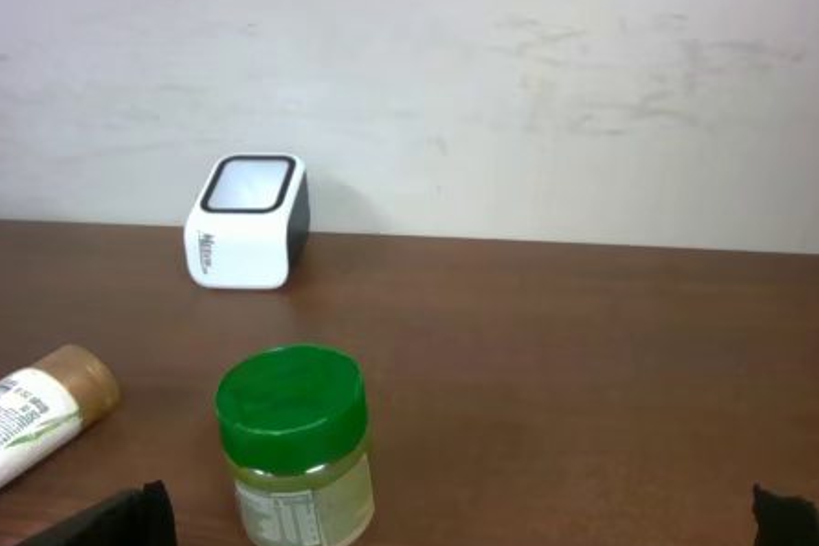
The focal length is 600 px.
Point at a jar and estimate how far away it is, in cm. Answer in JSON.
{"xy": [292, 405], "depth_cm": 25.8}
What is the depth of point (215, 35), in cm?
56.7
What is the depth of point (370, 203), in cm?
63.0
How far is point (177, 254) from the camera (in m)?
0.60
